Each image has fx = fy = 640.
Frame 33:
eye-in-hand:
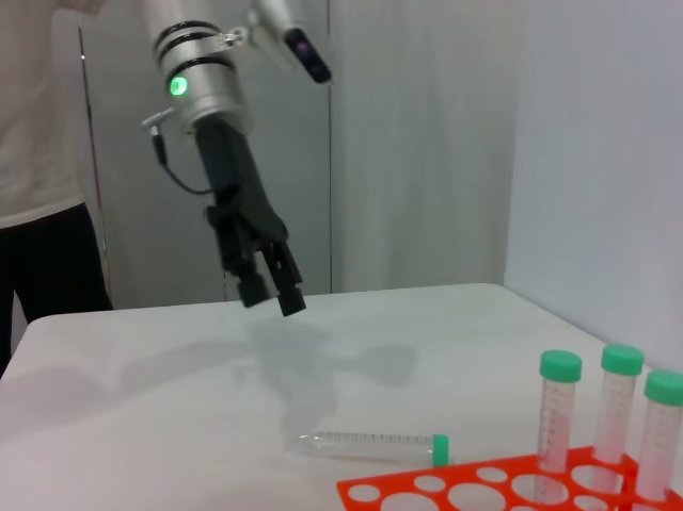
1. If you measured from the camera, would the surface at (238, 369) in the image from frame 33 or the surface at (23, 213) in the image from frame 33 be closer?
the surface at (238, 369) in the image from frame 33
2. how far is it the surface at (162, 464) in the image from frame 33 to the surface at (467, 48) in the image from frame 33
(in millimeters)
882 millimetres
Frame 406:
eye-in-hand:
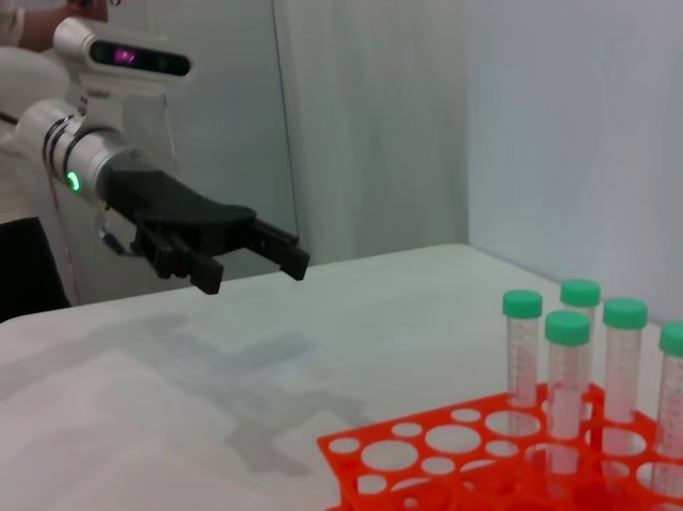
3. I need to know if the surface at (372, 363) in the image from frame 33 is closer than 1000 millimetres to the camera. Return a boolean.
true
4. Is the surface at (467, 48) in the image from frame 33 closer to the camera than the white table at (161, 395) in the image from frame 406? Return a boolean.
false
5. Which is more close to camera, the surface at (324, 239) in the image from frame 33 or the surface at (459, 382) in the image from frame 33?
the surface at (459, 382) in the image from frame 33
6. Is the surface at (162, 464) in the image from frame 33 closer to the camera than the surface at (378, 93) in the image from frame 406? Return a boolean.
true
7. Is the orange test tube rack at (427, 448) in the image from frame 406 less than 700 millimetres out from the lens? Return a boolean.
true
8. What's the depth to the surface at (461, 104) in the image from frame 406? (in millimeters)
1031 millimetres
